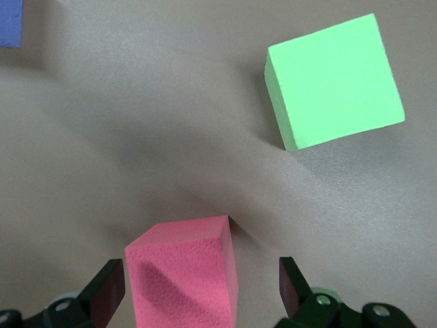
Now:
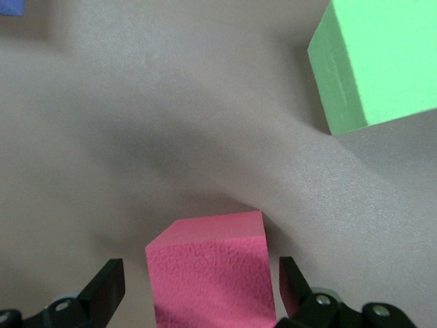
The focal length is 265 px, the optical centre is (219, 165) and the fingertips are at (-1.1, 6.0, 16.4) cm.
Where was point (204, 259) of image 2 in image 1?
[172, 257]
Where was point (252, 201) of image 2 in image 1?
[222, 205]
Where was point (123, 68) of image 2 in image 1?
[108, 93]
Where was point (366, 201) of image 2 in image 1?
[316, 206]
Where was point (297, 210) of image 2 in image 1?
[258, 214]
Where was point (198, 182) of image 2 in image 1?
[178, 187]
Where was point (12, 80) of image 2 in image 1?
[12, 104]
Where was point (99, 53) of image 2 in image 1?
[87, 80]
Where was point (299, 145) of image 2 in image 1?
[259, 158]
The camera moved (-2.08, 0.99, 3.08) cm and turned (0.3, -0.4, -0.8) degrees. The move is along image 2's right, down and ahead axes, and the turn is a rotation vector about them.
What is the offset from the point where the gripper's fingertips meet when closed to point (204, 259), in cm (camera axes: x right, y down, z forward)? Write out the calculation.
Match in image 1: (172, 257)
Lens distortion: small
Without the rotation = (172, 257) rotated by (-0.3, 0.4, 0.8) degrees = (173, 258)
Parallax in x = 173 − 204 = -31 px
Pixels from centre = 173 − 219 = -46 px
Depth = (focal length × move right − pixels from centre × move ahead) ÷ parallax = (265 × (-2.08) − (-46) × 3.08) ÷ (-31) = (-551.2 − (-141.68)) ÷ (-31) = -409.52 ÷ (-31) = 13.2 cm
Right of the camera = (x − centre x) × depth ÷ focal length = (204 − 219) × 13.2 ÷ 265 = -0.7 cm
Down from the camera = (y − centre y) × depth ÷ focal length = (259 − 165) × 13.2 ÷ 265 = 4.7 cm
From the fingertips = (right, down, depth) − fingertips = (-0.7, 4.7, 13.2) − (-1.1, 6.0, 16.4) = (0.4, -1.3, -3.2) cm
Between the fingers? maybe
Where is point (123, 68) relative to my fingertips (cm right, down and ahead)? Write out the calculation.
Match in image 1: (108, 93)
Lens distortion: small
Without the rotation = (108, 93) rotated by (-0.3, 0.4, 0.8) degrees = (111, 93)
Parallax in y = 93 − 68 = 25 px
Pixels from centre = 93 − 165 = -72 px
Depth = (focal length × move down − pixels from centre × move ahead) ÷ parallax = (265 × 0.99 − (-72) × 3.08) ÷ 25 = (262.35 − (-221.76)) ÷ 25 = 484.11 ÷ 25 = 19.4 cm
Right of the camera = (x − centre x) × depth ÷ focal length = (123 − 219) × 19.4 ÷ 265 = -7.0 cm
Down from the camera = (y − centre y) × depth ÷ focal length = (68 − 165) × 19.4 ÷ 265 = -7.1 cm
From the fingertips = (right, down, depth) − fingertips = (-7.0, -7.1, 19.4) − (-1.1, 6.0, 16.4) = (-5.9, -13.1, 3.0) cm
Between the fingers? no
